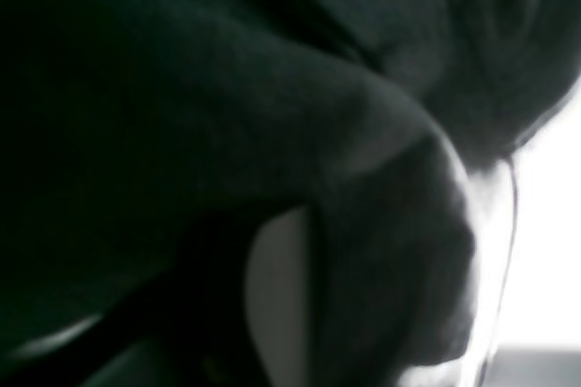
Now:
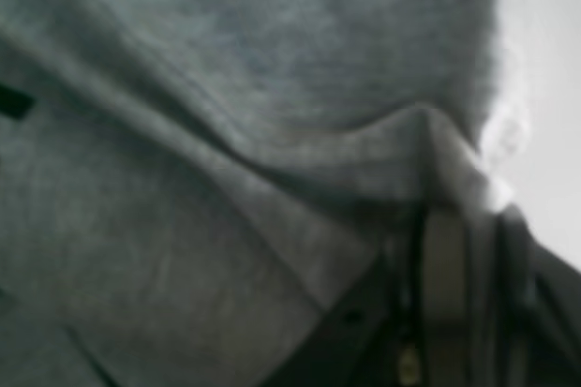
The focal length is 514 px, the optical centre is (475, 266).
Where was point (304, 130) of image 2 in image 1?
out of view
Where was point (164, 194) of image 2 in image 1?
out of view
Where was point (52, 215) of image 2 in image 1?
out of view
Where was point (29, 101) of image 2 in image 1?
out of view
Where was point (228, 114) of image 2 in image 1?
out of view
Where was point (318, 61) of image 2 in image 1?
out of view
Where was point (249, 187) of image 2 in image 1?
out of view
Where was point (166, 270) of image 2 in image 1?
out of view
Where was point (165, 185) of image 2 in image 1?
out of view
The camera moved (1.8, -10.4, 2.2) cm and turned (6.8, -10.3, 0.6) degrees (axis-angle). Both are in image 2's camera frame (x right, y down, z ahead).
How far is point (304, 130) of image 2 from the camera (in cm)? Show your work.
Same point in image 1: out of view, so can't triangulate
Depth ≈ 11.6 cm
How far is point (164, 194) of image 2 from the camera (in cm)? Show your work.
Same point in image 1: out of view, so can't triangulate
Depth ≈ 11.7 cm
